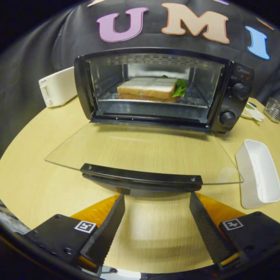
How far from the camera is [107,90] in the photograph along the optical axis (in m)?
0.304

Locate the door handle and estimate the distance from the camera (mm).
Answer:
(141, 175), 137 mm

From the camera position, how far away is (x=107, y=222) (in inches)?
3.10

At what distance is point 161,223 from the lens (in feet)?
0.468

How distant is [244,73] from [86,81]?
0.983 ft

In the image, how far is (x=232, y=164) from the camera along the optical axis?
0.678 ft

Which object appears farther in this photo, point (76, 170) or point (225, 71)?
point (76, 170)

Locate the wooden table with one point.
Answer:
(35, 182)

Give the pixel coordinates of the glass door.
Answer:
(143, 150)

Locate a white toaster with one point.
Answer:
[57, 86]

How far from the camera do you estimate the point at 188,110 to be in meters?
0.291

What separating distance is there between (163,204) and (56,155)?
10.04 inches

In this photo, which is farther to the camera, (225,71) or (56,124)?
(56,124)

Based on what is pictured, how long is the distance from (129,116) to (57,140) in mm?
204

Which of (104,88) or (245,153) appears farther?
(104,88)

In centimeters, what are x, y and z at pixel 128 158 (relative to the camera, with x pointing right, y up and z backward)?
(-2.2, -4.0, -23.4)

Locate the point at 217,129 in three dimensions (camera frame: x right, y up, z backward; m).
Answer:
(0.174, 0.028, -0.249)

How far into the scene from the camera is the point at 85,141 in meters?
0.272

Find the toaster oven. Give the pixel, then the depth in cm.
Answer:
[163, 87], 21.1 cm

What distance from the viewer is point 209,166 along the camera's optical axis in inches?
8.25

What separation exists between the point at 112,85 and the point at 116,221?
356 millimetres

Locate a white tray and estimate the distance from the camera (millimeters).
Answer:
[258, 173], 177 millimeters

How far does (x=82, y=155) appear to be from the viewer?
0.805ft
